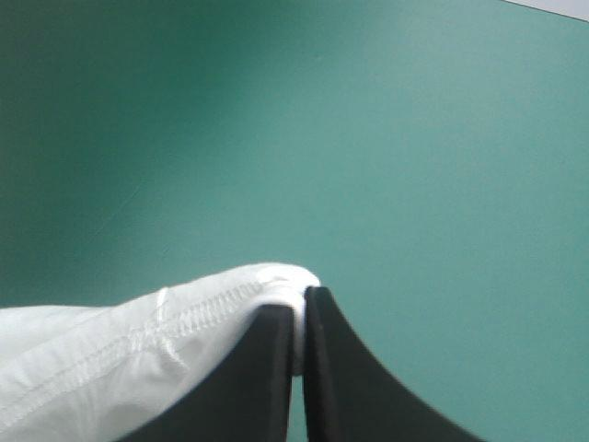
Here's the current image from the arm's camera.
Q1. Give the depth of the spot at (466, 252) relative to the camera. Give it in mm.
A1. 330 mm

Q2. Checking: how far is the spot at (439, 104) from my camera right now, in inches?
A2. 15.7 in

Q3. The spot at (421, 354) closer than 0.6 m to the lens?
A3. yep

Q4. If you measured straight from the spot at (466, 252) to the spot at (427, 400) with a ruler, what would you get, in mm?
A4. 108 mm

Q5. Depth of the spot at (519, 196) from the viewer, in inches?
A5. 14.3 in

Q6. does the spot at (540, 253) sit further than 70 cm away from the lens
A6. nope

